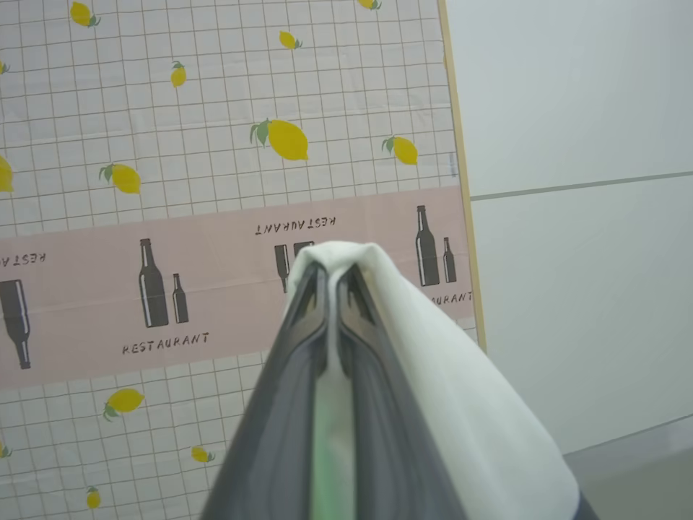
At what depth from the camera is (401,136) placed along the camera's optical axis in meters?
0.764

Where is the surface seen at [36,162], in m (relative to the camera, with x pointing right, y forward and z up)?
(-0.587, 0.607, 0.185)

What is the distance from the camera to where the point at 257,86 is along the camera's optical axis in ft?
2.276

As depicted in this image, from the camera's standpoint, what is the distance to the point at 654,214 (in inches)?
42.14

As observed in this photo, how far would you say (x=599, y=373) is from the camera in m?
1.060

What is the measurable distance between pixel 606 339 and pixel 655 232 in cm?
34.5

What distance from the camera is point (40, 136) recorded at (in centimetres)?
60.7

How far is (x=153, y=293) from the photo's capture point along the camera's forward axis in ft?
2.168

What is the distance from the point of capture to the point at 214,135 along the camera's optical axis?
676 millimetres

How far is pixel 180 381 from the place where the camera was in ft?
2.236

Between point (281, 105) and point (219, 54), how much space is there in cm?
15.8

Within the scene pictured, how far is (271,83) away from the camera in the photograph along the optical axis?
70.0 cm

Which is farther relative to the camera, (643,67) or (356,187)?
(643,67)

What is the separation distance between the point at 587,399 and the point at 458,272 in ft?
2.081

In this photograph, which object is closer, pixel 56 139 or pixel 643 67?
pixel 56 139

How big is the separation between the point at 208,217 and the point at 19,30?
1.673ft

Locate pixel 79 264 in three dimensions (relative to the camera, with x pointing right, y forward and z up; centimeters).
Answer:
(-50.7, 63.0, -0.9)

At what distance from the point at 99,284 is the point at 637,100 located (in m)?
1.439

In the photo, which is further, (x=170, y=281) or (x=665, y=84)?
(x=665, y=84)

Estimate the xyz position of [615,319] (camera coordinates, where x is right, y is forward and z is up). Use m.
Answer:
(0.761, 1.062, -0.169)

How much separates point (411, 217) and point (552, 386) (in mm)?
669
